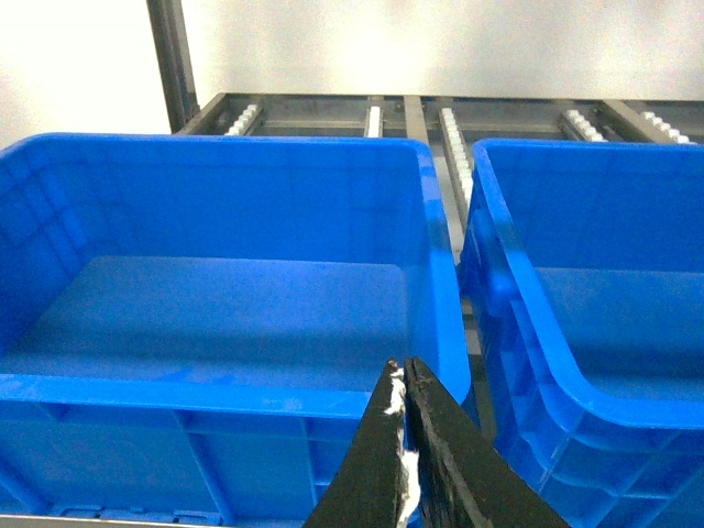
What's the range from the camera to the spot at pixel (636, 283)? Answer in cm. About 52.6 centimeters
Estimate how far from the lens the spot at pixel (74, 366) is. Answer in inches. About 17.0 inches
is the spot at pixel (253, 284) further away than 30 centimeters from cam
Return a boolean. True
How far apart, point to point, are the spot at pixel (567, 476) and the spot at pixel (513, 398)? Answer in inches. About 2.3 inches
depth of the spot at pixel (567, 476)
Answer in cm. About 25.5 centimeters
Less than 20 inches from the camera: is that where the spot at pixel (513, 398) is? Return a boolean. True
